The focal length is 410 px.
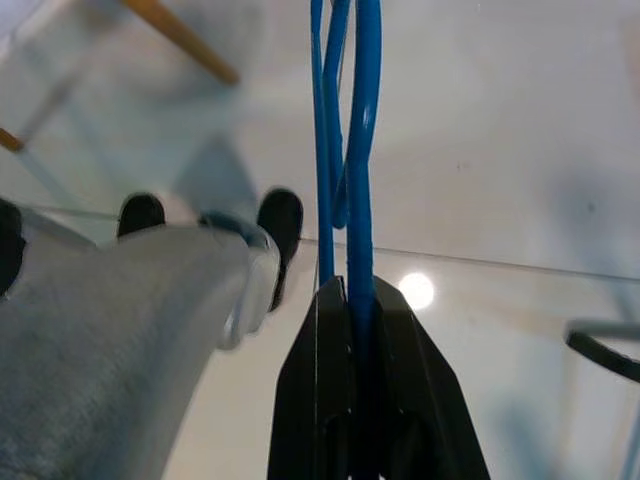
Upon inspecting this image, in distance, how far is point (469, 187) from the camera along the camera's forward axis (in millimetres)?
560

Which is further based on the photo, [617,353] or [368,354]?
[617,353]

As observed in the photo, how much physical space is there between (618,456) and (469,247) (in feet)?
1.237

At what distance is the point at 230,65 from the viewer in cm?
55.1

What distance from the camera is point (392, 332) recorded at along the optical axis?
0.076 meters

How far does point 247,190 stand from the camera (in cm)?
59.0

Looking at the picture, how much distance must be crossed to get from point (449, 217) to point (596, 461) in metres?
0.419

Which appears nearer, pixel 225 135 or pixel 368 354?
pixel 368 354

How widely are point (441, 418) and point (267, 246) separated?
1.006 ft

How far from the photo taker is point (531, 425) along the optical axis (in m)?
0.585

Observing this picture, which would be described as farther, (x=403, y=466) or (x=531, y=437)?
(x=531, y=437)

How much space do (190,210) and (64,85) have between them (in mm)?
260

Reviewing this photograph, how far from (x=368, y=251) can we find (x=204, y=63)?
553 millimetres

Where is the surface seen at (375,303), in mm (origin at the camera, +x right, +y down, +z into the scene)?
(11, 14, 82)

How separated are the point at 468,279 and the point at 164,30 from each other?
0.506 meters

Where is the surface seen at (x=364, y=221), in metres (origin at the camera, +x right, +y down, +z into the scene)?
(0.009, -0.003, 0.080)

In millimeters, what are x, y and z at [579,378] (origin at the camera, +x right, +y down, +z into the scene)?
(373, 205, 578)

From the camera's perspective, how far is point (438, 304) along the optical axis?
572 mm

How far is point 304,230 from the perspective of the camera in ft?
1.979

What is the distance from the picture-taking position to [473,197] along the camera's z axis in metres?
0.561

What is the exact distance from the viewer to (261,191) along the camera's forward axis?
59.3 centimetres
